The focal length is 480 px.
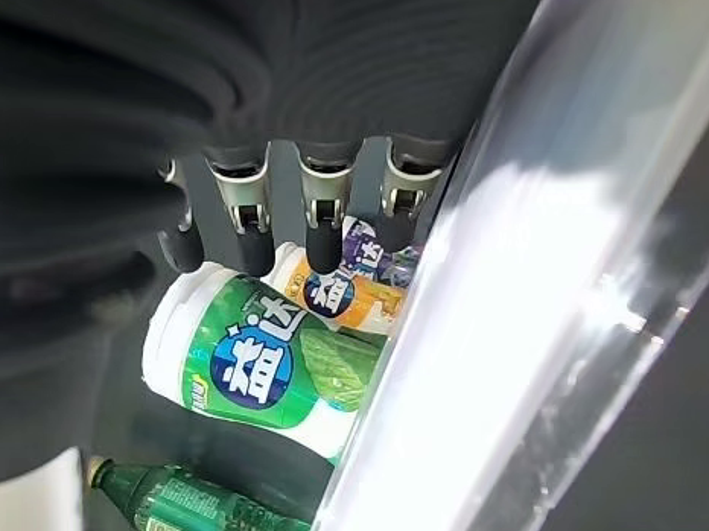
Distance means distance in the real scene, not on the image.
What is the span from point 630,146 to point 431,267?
0.040 m

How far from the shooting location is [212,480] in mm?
390

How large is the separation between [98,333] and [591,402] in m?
0.119

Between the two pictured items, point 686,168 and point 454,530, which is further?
point 454,530

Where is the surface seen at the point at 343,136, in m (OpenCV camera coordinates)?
(-0.002, -0.022, 0.087)

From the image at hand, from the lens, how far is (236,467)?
38.4 cm

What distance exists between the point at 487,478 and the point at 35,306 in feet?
0.372

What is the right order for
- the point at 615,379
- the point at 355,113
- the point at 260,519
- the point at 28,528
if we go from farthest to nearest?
the point at 260,519, the point at 615,379, the point at 355,113, the point at 28,528

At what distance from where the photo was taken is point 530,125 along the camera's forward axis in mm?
80

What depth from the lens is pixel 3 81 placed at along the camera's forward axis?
47mm

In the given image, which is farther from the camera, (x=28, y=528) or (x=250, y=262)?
(x=250, y=262)

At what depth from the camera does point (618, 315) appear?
0.105 m

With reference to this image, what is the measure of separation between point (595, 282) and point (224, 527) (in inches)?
14.43

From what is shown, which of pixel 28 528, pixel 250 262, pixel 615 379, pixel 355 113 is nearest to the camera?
pixel 28 528

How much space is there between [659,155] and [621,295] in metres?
0.033

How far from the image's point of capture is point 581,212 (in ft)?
0.248

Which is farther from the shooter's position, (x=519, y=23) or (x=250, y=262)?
(x=250, y=262)

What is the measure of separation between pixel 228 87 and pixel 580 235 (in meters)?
0.056

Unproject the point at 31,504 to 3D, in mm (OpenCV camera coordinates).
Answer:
(-42, 31, 56)

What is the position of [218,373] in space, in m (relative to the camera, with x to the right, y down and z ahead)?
(-0.054, 0.043, 0.183)

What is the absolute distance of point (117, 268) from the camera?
6.2 cm

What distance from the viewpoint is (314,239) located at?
0.147 metres

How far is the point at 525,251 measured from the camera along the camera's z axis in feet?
0.266
